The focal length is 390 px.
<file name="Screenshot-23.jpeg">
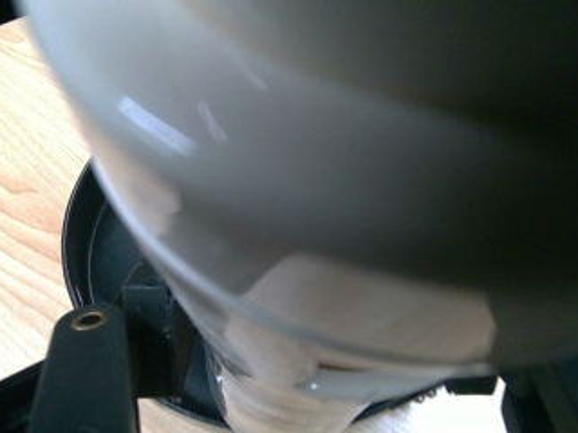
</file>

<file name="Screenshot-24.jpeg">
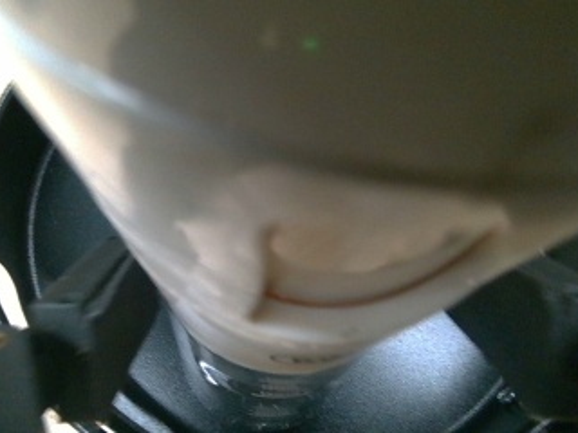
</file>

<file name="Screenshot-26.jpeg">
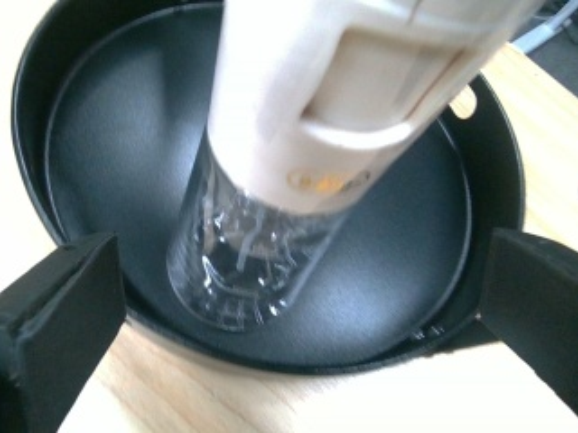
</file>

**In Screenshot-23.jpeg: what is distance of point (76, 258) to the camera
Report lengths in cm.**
It's 22.9 centimeters away.

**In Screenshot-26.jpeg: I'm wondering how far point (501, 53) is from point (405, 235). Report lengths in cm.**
They're about 22.9 centimeters apart.

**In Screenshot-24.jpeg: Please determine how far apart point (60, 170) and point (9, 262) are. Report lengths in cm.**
Roughly 5.4 centimeters.

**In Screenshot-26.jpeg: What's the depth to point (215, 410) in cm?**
The depth is 16.2 centimeters.

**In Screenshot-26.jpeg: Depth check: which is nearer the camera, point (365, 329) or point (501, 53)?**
Point (365, 329) is closer.

